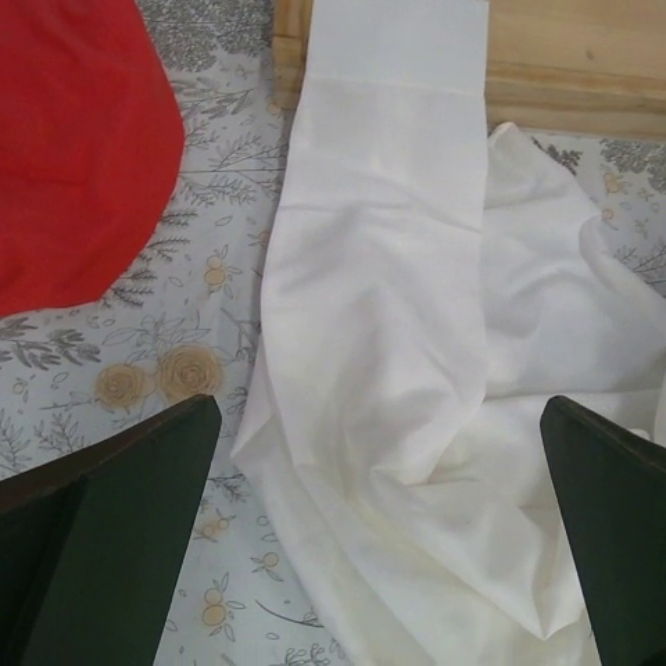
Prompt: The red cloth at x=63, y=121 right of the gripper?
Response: No

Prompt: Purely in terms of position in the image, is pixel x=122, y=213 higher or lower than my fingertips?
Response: Higher

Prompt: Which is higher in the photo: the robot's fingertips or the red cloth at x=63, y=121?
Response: The red cloth at x=63, y=121

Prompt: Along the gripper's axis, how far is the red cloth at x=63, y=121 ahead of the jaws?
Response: Approximately 230 mm

